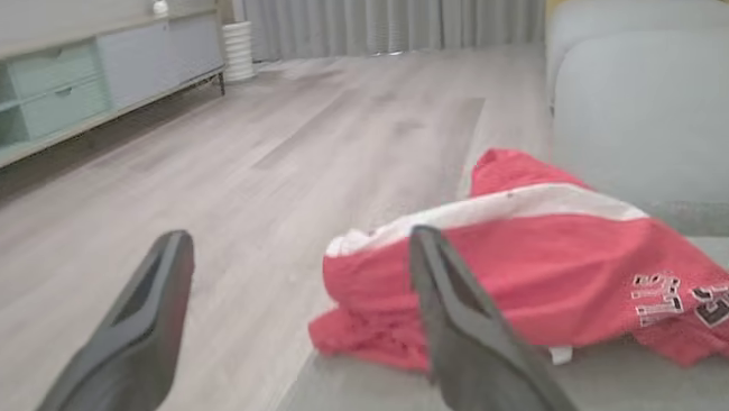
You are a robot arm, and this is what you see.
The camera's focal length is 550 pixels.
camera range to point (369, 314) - 38.5 cm
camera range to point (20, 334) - 108.0 cm
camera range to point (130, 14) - 284.9 cm
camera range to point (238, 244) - 138.8 cm
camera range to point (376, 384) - 37.2 cm
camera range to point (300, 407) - 36.9 cm
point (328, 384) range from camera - 38.4 cm
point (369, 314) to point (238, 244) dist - 105.5 cm
